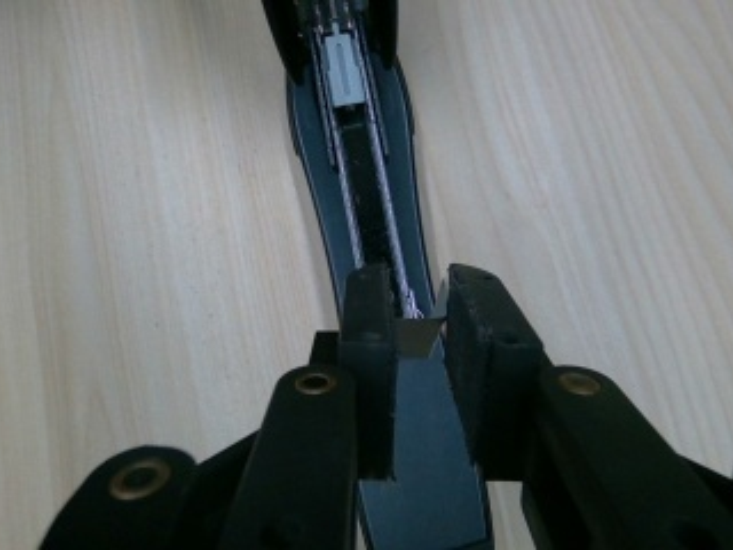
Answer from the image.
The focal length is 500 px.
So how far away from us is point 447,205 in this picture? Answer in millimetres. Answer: 220 millimetres
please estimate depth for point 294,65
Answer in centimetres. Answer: 19.3 centimetres
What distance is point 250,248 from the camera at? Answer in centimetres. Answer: 22.1 centimetres
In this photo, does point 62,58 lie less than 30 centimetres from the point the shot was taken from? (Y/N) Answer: Y
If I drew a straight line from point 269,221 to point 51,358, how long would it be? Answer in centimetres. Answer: 11.2 centimetres
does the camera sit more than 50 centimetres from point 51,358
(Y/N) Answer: N
